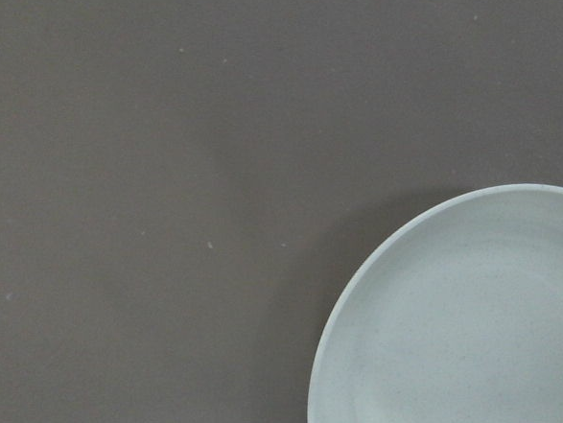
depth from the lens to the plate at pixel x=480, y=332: 22.2 cm
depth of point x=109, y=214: 20.9 cm
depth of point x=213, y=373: 21.6 cm
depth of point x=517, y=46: 22.8 cm
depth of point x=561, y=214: 21.4 cm
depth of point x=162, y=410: 21.4 cm
